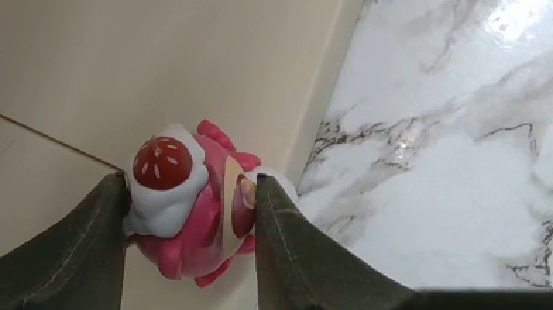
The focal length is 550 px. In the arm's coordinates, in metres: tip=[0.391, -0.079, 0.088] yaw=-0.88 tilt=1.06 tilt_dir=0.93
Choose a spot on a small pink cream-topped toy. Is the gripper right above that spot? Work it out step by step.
Small pink cream-topped toy: pixel (192, 183)
Going straight down, the gripper lands at: (193, 188)
Error right in the picture ~ 0.008 m
Error up in the picture ~ 0.001 m
Picture right, in the arm's axes = (cos(yaw), sin(yaw)) = (cos(-0.88), sin(-0.88)) = (0.637, -0.771)
Picture up, in the arm's axes = (-sin(yaw), cos(yaw)) = (0.771, 0.637)
Move = error right * picture right + error up * picture up = 0.008 * (0.637, -0.771) + 0.001 * (0.771, 0.637) = (0.006, -0.006) m
New position = tip + move = (0.391, -0.079) + (0.006, -0.006) = (0.397, -0.085) m
Distance to move = sqrt(0.006**2 + (-0.006)**2) = 0.008 m
Lined up (within 0.02 m)? 0.008 < 0.02, so yes
